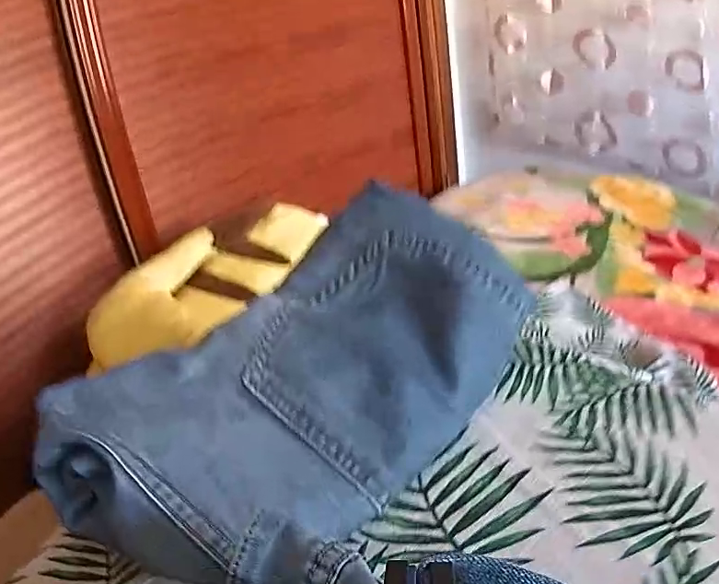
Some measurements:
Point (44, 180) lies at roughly 58.3 cm from the camera.
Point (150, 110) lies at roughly 65.1 cm from the camera.
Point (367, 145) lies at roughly 98.9 cm from the camera.
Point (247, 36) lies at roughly 73.8 cm from the camera.
